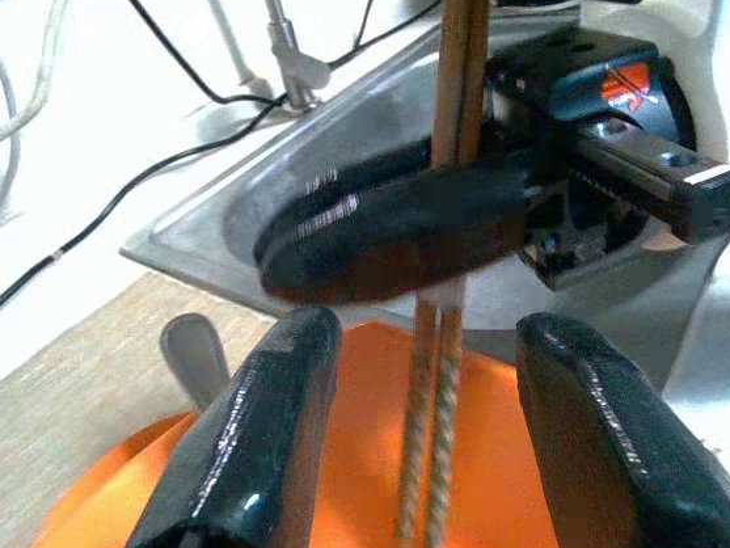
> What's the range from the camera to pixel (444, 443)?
Around 15.7 cm.
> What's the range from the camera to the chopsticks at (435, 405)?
Around 15.6 cm.
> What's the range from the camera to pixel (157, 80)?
Around 51.0 cm.
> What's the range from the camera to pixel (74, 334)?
Around 35.6 cm.
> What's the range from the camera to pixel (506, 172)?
Around 12.0 cm.
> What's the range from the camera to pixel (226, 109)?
Around 56.2 cm.
